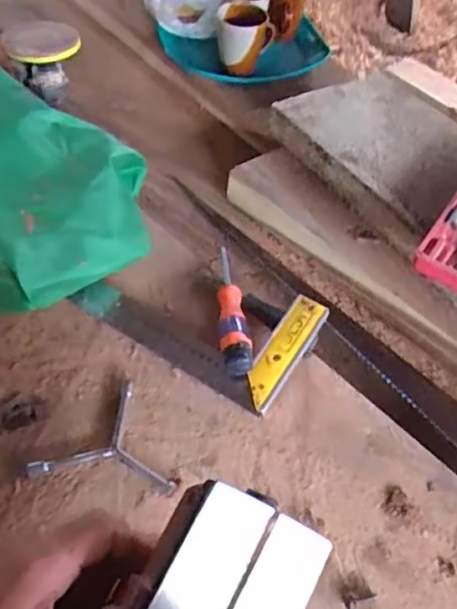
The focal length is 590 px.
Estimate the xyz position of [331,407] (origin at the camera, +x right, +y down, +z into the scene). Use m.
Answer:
(0.102, 0.102, 0.581)

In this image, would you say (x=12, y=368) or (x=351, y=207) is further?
(x=351, y=207)

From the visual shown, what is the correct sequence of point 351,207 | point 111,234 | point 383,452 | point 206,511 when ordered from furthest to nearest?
point 351,207 > point 111,234 > point 383,452 > point 206,511

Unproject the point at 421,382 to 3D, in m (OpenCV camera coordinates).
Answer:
(0.223, 0.091, 0.680)

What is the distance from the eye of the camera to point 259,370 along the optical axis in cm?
58.0

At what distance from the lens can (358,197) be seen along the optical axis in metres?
0.75

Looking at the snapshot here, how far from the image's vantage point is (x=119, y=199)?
64.1cm

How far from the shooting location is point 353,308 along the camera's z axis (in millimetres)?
729

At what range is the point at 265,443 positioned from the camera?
55.1cm

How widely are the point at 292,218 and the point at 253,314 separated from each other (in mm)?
172

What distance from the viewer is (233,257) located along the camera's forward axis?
30.41 inches

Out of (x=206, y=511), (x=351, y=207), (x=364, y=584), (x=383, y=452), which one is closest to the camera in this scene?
(x=206, y=511)

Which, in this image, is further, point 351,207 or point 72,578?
point 351,207

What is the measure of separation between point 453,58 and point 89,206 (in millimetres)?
2454

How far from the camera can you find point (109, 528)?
0.34 metres

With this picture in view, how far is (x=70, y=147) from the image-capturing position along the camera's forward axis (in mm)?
633

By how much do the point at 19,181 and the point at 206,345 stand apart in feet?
0.84

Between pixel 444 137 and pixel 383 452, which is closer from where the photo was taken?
pixel 383 452

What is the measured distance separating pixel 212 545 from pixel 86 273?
374mm

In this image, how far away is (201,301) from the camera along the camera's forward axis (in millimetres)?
654

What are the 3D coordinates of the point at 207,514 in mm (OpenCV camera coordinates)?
(-11, 110, 307)

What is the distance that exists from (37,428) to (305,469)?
0.25 metres

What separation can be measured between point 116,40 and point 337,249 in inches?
27.15
